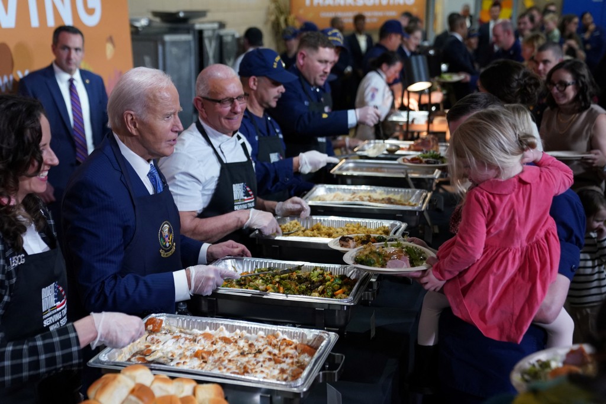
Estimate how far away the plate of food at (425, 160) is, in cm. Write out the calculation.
Edge pixels: (397, 159), (446, 159)
Real size: about 33.4 cm
Apparent size = 446 - 397 = 49 px
Focal length: about 590 px
Distance from the camera = focal length * real size / apparent size = 590 * 33.4 / 49 = 402.2 cm
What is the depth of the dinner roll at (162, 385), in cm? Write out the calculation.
Edge pixels: (150, 387), (172, 387)
Real size: about 4.8 cm
Apparent size = 172 - 150 = 22 px
Distance from the camera = focal length * real size / apparent size = 590 * 4.8 / 22 = 128.7 cm
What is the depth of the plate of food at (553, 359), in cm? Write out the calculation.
Edge pixels: (511, 384), (585, 343)
Real size: about 15.2 cm
Apparent size = sqrt((585 - 511)^2 + (384 - 343)^2) = 85 px
Distance from the camera = focal length * real size / apparent size = 590 * 15.2 / 85 = 105.5 cm
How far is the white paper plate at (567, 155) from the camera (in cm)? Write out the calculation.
Edge pixels: (548, 154), (590, 155)
Real size: about 23.4 cm
Apparent size = sqrt((590 - 548)^2 + (155 - 154)^2) = 42 px
Distance from the camera = focal length * real size / apparent size = 590 * 23.4 / 42 = 328.7 cm
